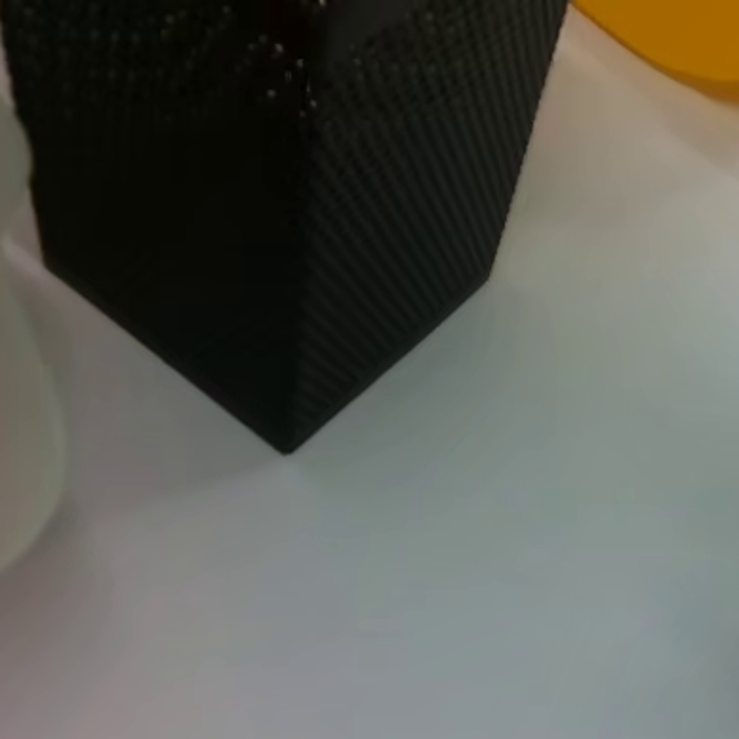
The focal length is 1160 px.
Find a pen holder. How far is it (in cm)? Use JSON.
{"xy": [286, 189], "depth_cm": 18.1}
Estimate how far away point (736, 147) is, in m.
0.323
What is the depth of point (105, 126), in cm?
20.1
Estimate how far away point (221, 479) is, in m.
0.238
